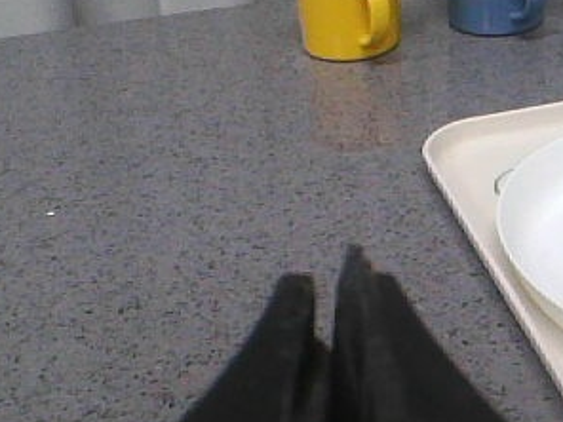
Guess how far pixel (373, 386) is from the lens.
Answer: 0.091 m.
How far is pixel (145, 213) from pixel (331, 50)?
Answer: 0.207 m.
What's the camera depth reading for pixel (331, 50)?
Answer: 0.622 m.
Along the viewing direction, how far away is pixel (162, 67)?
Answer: 0.649 m.
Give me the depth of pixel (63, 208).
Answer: 0.494 m.
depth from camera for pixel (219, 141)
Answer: 0.541 m.
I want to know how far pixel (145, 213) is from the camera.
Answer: 0.478 m.
